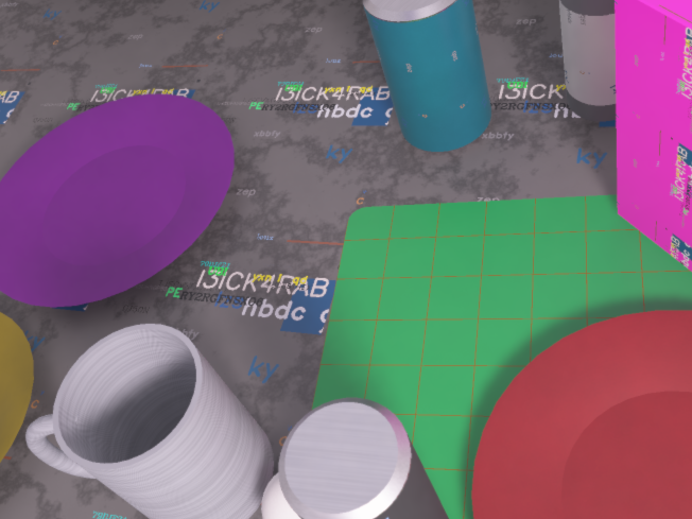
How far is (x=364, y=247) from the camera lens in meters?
0.548

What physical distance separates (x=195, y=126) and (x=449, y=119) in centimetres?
21.0

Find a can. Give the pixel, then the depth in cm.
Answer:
(431, 66), 51.4 cm

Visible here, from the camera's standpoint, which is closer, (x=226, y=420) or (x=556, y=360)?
(x=226, y=420)

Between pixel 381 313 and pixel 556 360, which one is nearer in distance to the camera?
pixel 556 360

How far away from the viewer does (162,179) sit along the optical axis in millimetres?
635

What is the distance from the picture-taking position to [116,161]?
663 mm

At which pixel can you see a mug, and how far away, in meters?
(139, 412), 0.468 meters

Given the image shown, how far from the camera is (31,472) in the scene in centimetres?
51.4

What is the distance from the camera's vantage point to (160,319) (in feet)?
1.833

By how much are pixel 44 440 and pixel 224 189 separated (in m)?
0.224

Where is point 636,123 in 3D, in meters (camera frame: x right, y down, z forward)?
(0.152, -0.071, 0.432)

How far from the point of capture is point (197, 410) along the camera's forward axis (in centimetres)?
38.9

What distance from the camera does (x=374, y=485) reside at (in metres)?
0.306

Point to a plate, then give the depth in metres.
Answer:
[106, 200], 0.639 metres

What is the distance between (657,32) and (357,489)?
0.794 ft

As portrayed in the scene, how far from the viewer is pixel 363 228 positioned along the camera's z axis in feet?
1.830

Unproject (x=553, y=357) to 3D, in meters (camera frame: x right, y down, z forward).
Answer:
(0.113, 0.053, 0.450)

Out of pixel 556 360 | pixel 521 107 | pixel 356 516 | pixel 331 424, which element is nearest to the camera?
pixel 356 516

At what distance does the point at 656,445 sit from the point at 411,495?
16.6 cm
